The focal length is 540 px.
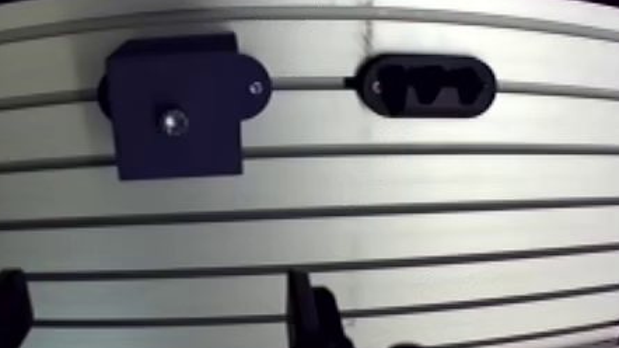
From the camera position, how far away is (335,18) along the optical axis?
358 mm

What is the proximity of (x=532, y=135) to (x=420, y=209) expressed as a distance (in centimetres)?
11.2

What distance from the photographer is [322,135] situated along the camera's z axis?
38.8 centimetres

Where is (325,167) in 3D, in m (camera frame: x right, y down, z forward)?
(0.012, -0.005, 0.398)

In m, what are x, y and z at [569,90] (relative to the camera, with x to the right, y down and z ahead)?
(0.216, -0.072, 0.405)

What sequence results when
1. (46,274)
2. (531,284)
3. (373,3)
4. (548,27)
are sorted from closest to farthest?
(373,3) → (548,27) → (46,274) → (531,284)

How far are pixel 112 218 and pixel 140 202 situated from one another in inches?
1.17

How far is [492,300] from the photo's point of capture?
1.561ft

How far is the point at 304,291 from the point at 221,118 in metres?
0.174

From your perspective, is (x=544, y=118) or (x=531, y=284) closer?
(x=544, y=118)

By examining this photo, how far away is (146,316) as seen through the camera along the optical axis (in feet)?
1.409

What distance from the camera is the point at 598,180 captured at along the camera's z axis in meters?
0.436

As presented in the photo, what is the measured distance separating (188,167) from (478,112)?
0.212 metres

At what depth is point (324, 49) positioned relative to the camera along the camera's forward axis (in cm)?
36.4

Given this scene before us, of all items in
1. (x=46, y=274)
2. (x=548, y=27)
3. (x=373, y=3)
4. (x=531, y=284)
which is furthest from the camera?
(x=531, y=284)

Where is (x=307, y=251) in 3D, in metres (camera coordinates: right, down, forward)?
(-0.002, 0.062, 0.425)

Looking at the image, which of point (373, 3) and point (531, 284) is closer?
point (373, 3)

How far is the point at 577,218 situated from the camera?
44.8cm

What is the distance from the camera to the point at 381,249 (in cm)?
43.2

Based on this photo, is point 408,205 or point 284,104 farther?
point 408,205

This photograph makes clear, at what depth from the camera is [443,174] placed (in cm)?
41.3

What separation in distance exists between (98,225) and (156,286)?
7.1 cm

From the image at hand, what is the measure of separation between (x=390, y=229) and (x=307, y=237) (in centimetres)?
6.7
